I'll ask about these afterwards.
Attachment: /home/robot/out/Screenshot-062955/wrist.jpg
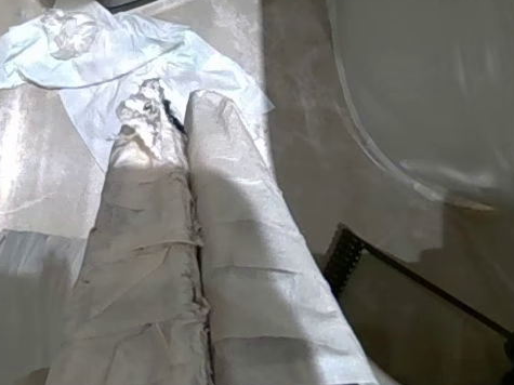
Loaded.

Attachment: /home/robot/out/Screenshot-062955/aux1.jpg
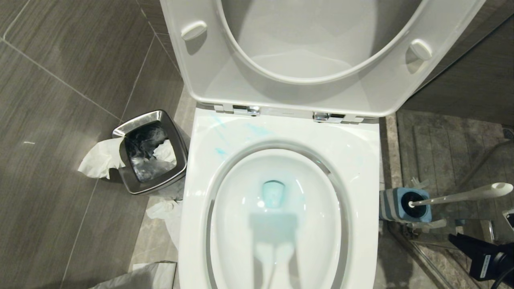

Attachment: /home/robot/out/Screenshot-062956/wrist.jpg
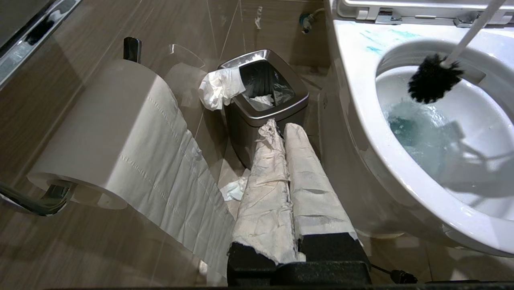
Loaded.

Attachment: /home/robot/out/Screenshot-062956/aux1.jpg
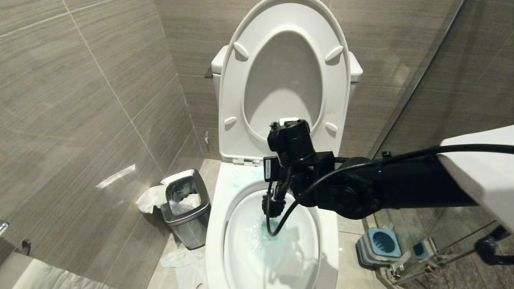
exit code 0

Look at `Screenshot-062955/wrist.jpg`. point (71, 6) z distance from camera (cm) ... 64.9
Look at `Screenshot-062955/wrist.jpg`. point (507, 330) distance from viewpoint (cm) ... 71.7
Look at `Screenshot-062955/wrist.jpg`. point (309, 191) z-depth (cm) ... 74.3
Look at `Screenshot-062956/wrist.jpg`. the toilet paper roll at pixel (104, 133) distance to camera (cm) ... 19.2
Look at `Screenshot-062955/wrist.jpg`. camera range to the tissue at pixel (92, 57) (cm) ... 66.0
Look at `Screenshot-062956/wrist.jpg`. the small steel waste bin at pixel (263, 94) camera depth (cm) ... 84.3
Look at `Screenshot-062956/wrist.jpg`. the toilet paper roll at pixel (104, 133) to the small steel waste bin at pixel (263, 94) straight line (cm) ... 68.3
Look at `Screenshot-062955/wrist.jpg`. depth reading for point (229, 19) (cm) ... 74.0
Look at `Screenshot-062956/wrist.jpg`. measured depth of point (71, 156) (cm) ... 17.9
